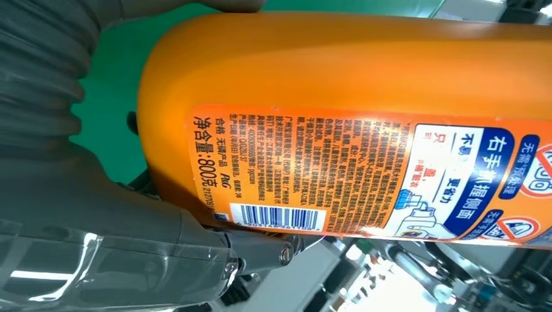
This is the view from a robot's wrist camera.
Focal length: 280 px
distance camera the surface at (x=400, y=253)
136.5 centimetres or so.
